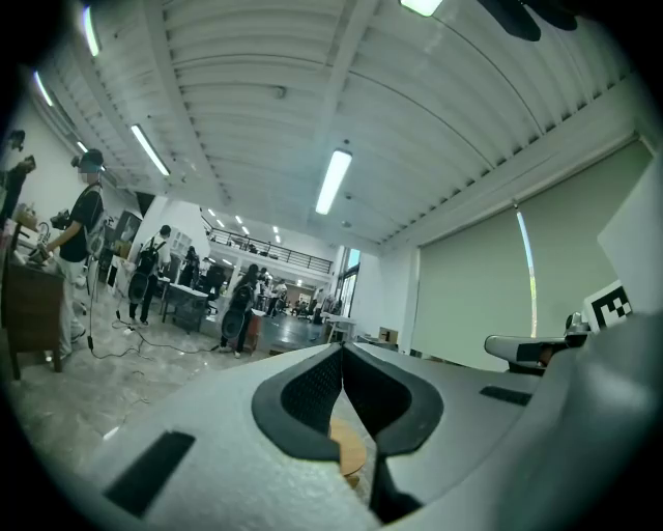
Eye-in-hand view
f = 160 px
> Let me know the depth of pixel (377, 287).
Roughly 349.8 centimeters.
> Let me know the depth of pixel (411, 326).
Roughly 235.3 centimeters.
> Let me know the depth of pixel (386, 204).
Roughly 236.3 centimeters.
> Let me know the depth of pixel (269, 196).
Roughly 269.9 centimeters.
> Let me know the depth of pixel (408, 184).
Roughly 185.2 centimeters.
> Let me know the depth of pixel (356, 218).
Roughly 291.4 centimeters.
